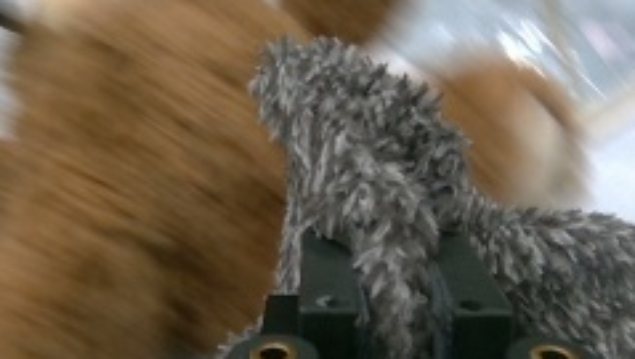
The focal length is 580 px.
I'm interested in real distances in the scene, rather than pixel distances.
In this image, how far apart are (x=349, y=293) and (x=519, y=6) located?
440 mm

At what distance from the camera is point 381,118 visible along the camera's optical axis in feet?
0.361

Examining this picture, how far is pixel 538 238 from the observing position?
0.317 ft

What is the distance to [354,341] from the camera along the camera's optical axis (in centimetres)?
7.3

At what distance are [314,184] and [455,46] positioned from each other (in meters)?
0.351

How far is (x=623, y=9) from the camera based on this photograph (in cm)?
43.7

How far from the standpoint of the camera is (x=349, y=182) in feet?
0.313

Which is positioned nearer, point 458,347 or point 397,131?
point 458,347

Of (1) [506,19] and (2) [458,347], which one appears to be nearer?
(2) [458,347]

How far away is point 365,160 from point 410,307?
2.8cm

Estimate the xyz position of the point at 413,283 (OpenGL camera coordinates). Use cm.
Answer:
(1.4, -1.5, -8.3)

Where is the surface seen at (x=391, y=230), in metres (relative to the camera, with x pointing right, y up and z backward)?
(0.011, -0.008, -0.088)

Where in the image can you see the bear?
(118,208)

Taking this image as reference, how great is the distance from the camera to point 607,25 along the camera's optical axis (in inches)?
16.54

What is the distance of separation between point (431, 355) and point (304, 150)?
4.5 centimetres

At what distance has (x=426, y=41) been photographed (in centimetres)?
43.1

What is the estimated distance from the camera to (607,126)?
32.4 cm
